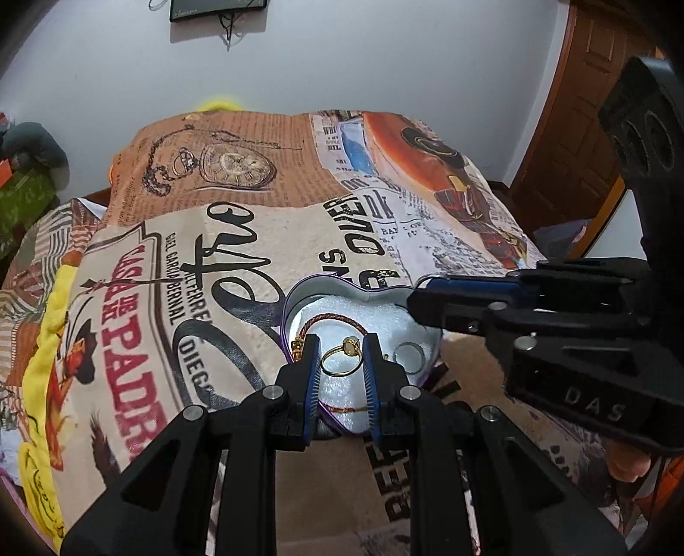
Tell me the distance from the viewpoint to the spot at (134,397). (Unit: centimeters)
11.9
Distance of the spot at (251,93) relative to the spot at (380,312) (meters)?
1.191
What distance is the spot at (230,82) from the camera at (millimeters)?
835
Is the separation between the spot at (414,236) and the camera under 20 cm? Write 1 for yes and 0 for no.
0
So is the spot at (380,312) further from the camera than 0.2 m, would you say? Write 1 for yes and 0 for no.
0
